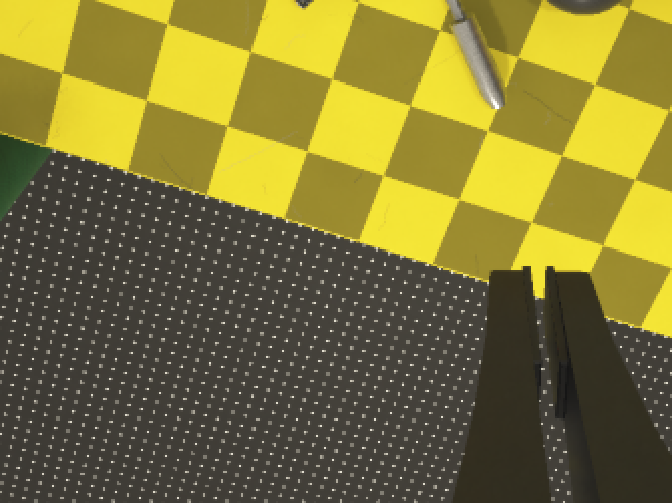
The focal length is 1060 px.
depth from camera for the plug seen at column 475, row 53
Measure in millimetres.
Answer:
About 415 mm.
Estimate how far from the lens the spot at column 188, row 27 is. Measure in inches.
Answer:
Maybe 16.9 in.
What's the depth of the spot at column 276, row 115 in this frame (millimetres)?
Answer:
Depth: 446 mm.
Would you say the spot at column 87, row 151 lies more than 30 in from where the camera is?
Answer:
nope
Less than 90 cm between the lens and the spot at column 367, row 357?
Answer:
nope
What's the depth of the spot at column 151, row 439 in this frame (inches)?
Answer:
Around 56.7 in.
